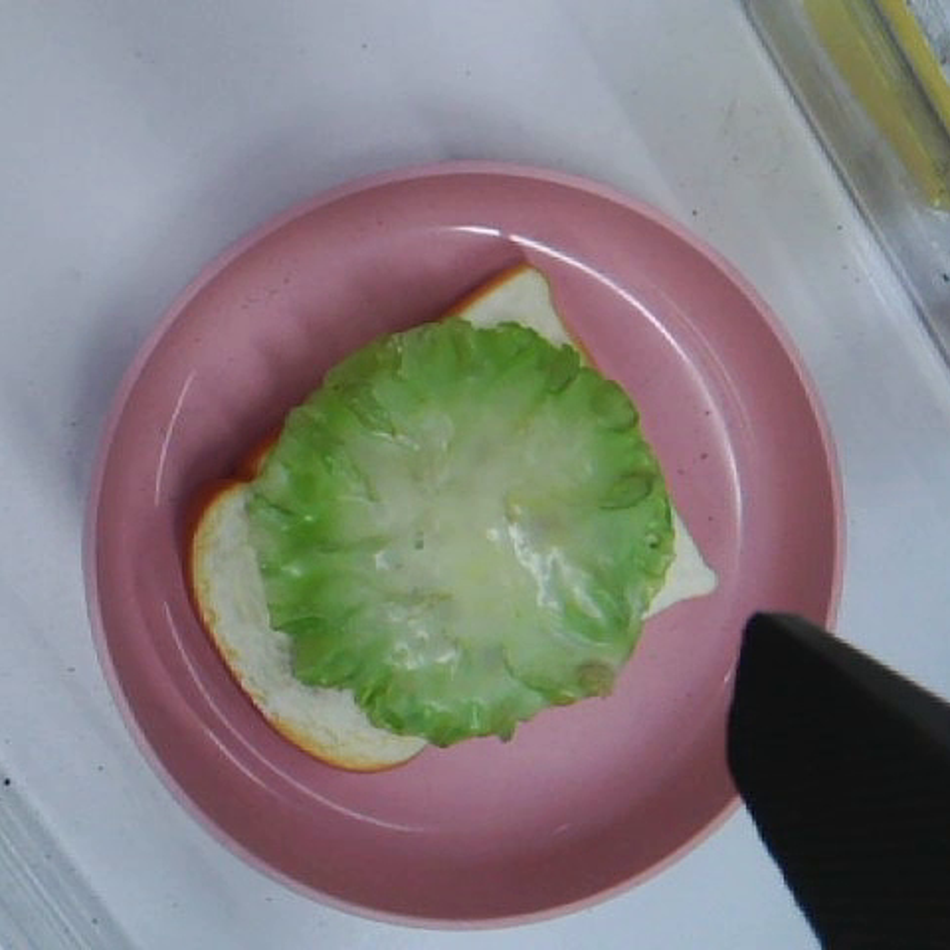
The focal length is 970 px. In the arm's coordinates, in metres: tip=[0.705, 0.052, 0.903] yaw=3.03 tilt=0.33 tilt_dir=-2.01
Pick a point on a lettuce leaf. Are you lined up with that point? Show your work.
Lettuce leaf: pixel (462, 527)
Where the gripper would land: (270, 525)
Gap right in the picture ≈ 0.052 m
Gap up in the picture ≈ 0.000 m
Picture right, in the arm's axes = (cos(yaw), sin(yaw)) = (cos(3.03), sin(3.03)) = (-0.994, 0.111)
Picture up, in the arm's axes = (-sin(yaw), cos(yaw)) = (-0.111, -0.994)
Move = gap right · picture right + gap up · picture up = 0.052 · (-0.994, 0.111) + 0.000 · (-0.111, -0.994) = (-0.052, 0.006) m
New position = tip + move = (0.705, 0.052) + (-0.052, 0.006) = (0.653, 0.058) m
Length of the move = √((-0.052)² + 0.006²) = 0.052 m
Lined up (within 0.02 m)? 0.052 ≥ 0.02, so no
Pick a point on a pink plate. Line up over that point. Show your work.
Pink plate: pixel (137, 456)
Where the gripper would land: (270, 525)
Gap right in the picture ≈ -0.036 m
Gap up in the picture ≈ 0.017 m
Picture right, in the arm's axes = (cos(yaw), sin(yaw)) = (cos(3.03), sin(3.03)) = (-0.994, 0.111)
Picture up, in the arm's axes = (-sin(yaw), cos(yaw)) = (-0.111, -0.994)
Move = gap right · picture right + gap up · picture up = -0.036 · (-0.994, 0.111) + 0.017 · (-0.111, -0.994) = (0.034, -0.021) m
New position = tip + move = (0.705, 0.052) + (0.034, -0.021) = (0.739, 0.031) m
Length of the move = √(0.034² + (-0.021)²) = 0.040 m
Lined up before moving (within 0.02 m)? 0.040 ≥ 0.02, so no
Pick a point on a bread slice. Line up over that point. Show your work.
Bread slice: pixel (230, 596)
Where the gripper would land: (270, 525)
Gap right in the picture ≈ -0.010 m
Gap up in the picture ≈ -0.020 m
Picture right, in the arm's axes = (cos(yaw), sin(yaw)) = (cos(3.03), sin(3.03)) = (-0.994, 0.111)
Picture up, in the arm's axes = (-sin(yaw), cos(yaw)) = (-0.111, -0.994)
Move = gap right · picture right + gap up · picture up = -0.010 · (-0.994, 0.111) + (-0.020) · (-0.111, -0.994) = (0.012, 0.019) m
New position = tip + move = (0.705, 0.052) + (0.012, 0.019) = (0.717, 0.071) m
Length of the move = √(0.012² + 0.019²) = 0.022 m
Lined up before moving (within 0.02 m)? 0.022 ≥ 0.02, so no
